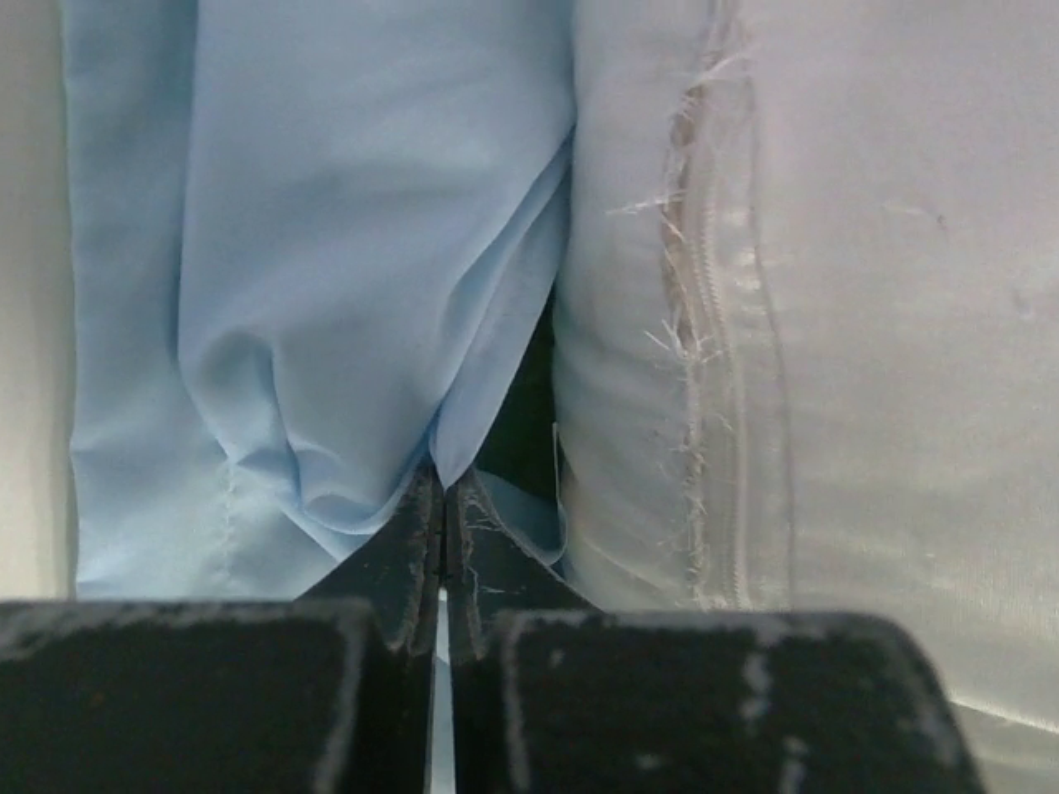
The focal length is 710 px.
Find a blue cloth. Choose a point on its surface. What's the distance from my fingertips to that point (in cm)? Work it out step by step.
Where the fingertips would meet: at (443, 483), depth ~ 14.9 cm
Blue cloth: at (320, 149), depth ~ 12.7 cm
Forward = object depth - fingertip depth = 12.7 - 14.9 = -2.2 cm
Right of the fingertips ~ -2.2 cm
Down from the fingertips ~ -6.2 cm
Distance = sqrt(forward**2 + right**2 + down**2) = sqrt((-2.2)**2 + (-2.2)**2 + (-6.2)**2) = 6.9 cm
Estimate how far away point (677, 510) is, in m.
0.130
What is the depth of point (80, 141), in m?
0.122
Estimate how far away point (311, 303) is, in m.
0.131
